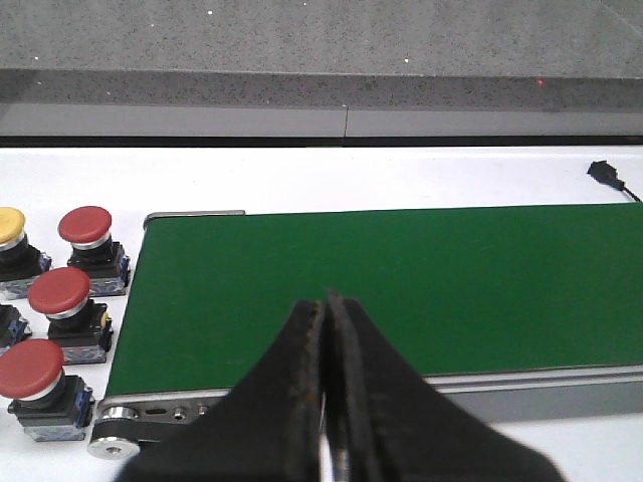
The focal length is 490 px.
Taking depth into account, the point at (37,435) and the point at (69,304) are 88 mm apart.
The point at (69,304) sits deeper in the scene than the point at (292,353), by 236 mm.
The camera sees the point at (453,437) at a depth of 63 mm.
